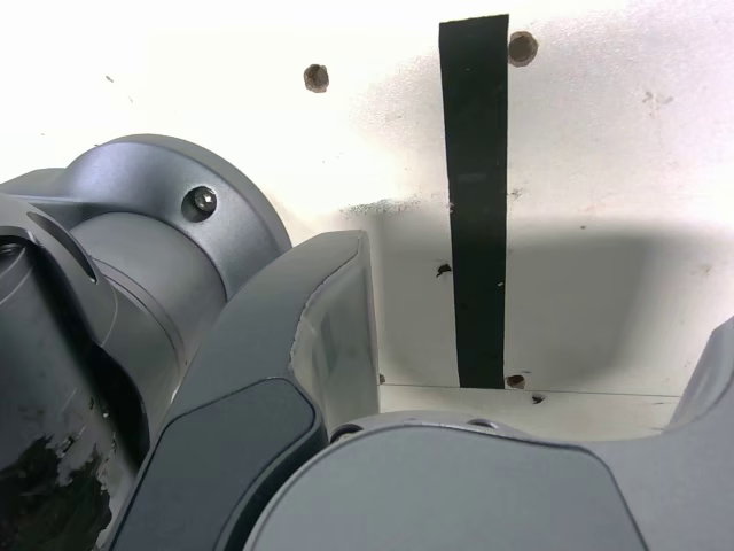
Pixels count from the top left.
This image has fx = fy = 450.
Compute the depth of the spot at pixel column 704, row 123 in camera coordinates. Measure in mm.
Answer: 134 millimetres.
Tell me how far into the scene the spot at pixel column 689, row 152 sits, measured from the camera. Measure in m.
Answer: Looks like 0.139 metres.
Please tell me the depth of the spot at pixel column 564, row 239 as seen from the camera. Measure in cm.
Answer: 16.2 centimetres, roughly.
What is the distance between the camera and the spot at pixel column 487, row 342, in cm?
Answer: Maybe 19.3 centimetres.
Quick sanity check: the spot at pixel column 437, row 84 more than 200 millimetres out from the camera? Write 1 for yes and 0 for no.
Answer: 0
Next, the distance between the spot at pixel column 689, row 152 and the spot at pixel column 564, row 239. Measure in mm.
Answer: My estimate is 45 millimetres.
